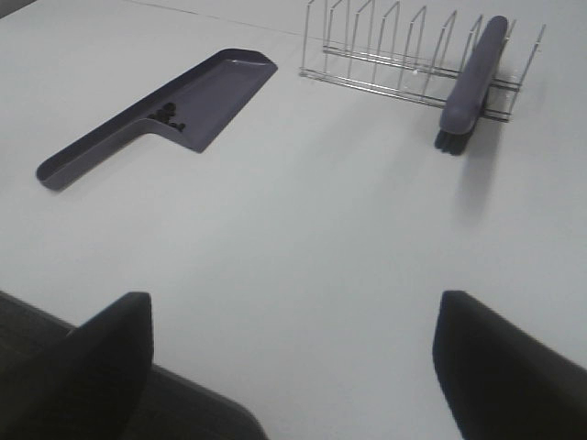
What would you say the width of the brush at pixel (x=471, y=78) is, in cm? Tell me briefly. Somewhere near 3.5 centimeters.
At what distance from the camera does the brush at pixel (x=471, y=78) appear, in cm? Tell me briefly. Around 46.6 centimeters.
